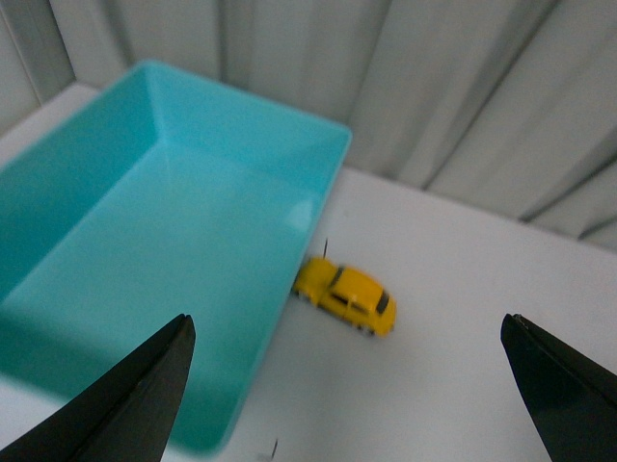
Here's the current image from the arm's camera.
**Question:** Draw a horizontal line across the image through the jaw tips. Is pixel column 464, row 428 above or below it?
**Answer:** below

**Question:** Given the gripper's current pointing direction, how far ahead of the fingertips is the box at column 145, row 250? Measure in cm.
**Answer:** 24.8 cm

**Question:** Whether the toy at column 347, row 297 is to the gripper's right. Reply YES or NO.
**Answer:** YES

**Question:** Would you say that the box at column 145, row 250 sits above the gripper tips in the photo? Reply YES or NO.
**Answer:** YES

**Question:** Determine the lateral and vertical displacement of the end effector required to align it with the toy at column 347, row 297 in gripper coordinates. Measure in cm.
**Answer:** right: 2.7 cm, down: 15.6 cm

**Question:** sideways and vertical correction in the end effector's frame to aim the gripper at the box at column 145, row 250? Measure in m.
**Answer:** left: 0.172 m, down: 0.135 m

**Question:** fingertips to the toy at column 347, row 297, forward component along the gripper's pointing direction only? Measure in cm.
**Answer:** 20.0 cm

